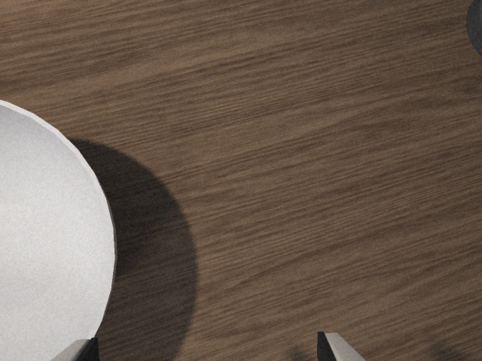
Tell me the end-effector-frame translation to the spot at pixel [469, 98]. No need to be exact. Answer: It needs 232 mm to the right, 107 mm up and 216 mm forward.
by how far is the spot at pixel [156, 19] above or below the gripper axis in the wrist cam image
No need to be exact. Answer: Should be 176 mm up.
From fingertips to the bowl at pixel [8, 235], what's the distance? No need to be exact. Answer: About 221 mm from the bowl.
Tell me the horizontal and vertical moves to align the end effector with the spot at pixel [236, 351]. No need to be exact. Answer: 10 mm to the right and 95 mm down in the end effector's frame.
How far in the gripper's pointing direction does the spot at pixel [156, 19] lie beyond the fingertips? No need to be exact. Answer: About 215 mm, forward only.
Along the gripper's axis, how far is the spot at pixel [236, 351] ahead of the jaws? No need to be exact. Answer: 137 mm more.
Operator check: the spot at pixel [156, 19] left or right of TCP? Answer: Left, judging by the image.
